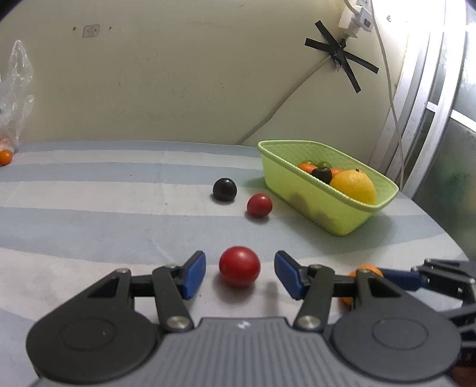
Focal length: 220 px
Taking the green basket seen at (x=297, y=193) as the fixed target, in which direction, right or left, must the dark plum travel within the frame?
right

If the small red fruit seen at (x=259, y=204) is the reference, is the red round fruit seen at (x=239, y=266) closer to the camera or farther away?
closer

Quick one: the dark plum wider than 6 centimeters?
no

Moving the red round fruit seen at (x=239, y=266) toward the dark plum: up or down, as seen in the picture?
up

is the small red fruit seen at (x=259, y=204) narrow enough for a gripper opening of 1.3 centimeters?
no

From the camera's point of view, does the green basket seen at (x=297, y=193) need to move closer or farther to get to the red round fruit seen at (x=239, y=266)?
closer

